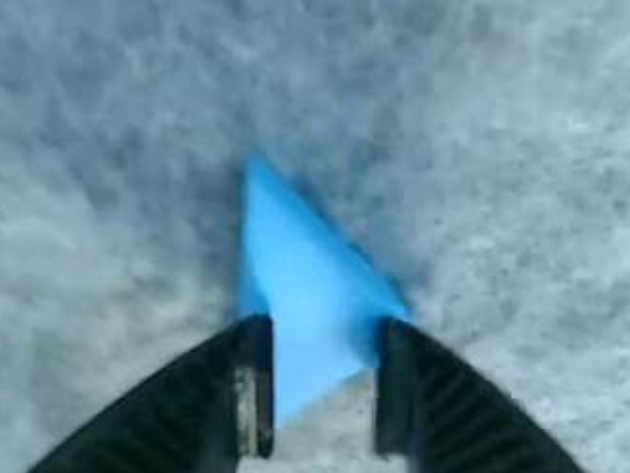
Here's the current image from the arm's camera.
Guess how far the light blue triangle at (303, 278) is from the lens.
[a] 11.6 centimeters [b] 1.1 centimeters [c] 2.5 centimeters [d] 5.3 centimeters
a
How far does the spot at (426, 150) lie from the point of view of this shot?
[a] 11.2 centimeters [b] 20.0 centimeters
a
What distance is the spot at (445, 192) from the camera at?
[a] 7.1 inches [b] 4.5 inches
b
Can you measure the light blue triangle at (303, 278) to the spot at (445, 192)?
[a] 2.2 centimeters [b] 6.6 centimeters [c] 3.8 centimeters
a
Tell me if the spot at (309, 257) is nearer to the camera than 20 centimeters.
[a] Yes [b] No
a
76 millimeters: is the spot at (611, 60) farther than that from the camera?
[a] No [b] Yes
b
